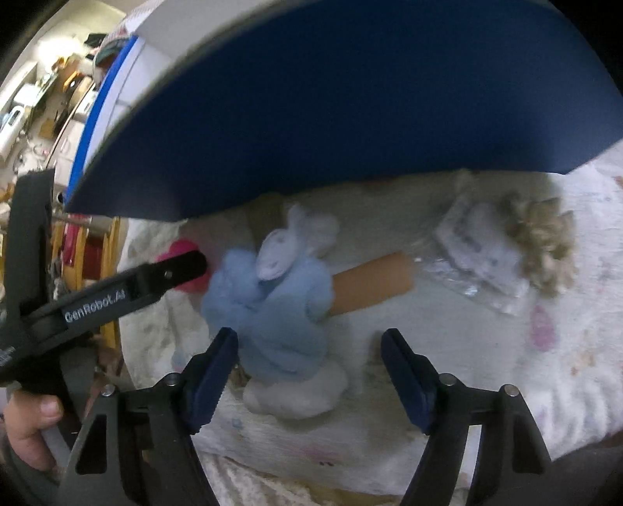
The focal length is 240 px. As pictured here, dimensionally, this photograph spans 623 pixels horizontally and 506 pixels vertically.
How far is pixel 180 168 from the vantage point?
8.4cm

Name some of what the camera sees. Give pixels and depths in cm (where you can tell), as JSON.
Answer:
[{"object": "light blue plush bunny", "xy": [278, 296], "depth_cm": 11.3}, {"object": "clear plastic packet", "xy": [472, 253]}, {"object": "orange tube", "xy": [372, 280], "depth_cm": 12.8}, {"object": "duck", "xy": [181, 247]}]

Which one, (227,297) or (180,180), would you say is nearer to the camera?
(180,180)

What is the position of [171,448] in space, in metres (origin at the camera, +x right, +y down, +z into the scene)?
(-0.035, 0.045, 0.040)

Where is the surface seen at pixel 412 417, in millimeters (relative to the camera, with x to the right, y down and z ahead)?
(36, 52, 67)

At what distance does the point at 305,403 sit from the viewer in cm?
10.5

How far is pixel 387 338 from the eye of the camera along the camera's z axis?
10.3 centimetres

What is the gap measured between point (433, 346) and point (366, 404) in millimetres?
50

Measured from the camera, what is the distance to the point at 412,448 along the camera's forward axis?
0.101 metres

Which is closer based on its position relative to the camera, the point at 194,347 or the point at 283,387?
the point at 283,387

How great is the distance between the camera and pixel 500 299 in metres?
0.095

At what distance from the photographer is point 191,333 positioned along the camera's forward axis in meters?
0.181

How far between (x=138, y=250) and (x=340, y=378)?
10.18 inches

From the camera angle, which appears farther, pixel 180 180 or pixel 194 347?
pixel 194 347

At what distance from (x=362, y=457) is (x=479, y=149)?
174mm

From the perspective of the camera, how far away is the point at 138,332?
0.219 m

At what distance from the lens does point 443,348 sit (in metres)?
0.106

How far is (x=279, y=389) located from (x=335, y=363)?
0.033m
